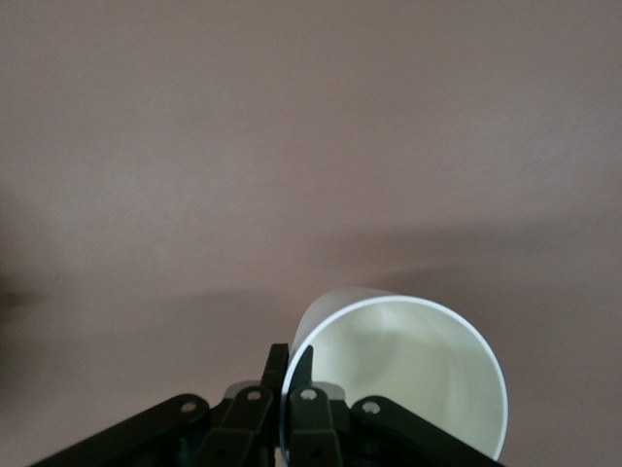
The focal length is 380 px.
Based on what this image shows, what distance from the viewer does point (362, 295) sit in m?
0.168

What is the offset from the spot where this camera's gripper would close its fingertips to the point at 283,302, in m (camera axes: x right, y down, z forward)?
(-0.015, -0.009, 0.146)

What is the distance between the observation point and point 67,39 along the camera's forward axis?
296mm

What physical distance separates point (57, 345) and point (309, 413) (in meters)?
0.292

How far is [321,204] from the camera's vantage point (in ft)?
1.006

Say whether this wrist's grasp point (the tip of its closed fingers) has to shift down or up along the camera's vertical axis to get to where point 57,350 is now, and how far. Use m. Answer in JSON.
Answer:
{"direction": "down", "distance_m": 0.031}

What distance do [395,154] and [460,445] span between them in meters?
0.244

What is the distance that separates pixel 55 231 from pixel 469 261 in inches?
13.40

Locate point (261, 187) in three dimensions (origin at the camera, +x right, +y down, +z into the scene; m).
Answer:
(-0.042, -0.041, 0.305)

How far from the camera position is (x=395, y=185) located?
0.307m

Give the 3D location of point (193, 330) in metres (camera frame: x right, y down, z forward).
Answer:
(-0.099, 0.076, 0.310)

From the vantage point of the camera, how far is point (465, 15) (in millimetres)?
301

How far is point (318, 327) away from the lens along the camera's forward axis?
0.431 feet

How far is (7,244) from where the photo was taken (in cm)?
30.4

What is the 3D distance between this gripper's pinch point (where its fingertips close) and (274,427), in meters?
0.040

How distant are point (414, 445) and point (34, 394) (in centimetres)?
34.5

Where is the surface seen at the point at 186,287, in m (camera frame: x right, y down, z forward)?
(-0.105, 0.041, 0.308)

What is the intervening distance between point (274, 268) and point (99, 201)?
152 mm

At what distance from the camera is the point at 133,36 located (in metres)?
0.297

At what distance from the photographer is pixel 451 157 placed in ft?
1.006

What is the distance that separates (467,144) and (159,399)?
0.331 m

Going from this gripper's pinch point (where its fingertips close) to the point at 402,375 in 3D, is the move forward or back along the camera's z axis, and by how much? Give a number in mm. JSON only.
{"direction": "forward", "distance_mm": 36}
